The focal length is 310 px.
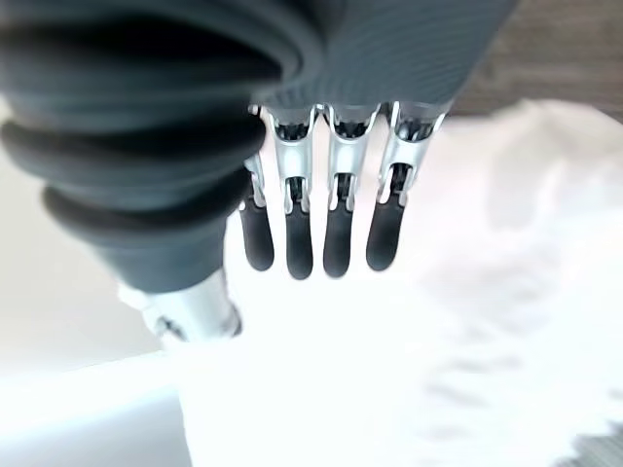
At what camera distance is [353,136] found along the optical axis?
118mm

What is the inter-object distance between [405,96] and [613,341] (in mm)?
300

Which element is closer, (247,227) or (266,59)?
(266,59)

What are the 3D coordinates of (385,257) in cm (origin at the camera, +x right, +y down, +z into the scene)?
(4.0, 0.4, 13.7)

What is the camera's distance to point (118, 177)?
0.06 metres

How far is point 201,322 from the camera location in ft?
0.44

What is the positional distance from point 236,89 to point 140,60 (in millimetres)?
16

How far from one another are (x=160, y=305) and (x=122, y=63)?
0.290 feet

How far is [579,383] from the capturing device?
0.26m

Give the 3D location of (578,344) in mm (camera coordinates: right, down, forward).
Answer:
(235, 81, 255)

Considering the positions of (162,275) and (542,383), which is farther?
(542,383)

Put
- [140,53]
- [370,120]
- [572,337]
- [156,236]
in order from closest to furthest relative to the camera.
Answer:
[140,53], [156,236], [370,120], [572,337]

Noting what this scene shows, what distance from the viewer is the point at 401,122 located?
0.10 metres

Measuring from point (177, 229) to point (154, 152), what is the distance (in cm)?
2.1

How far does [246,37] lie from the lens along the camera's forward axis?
0.05 meters

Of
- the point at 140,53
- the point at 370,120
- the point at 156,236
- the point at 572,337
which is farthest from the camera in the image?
the point at 572,337

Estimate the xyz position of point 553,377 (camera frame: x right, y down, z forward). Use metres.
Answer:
(0.223, 0.113, 0.266)

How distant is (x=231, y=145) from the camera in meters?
0.07

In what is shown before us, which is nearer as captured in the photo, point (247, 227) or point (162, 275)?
point (162, 275)

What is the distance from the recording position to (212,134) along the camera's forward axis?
0.205 feet

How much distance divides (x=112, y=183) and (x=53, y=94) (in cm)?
1.6

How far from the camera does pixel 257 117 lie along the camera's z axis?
7.0 cm
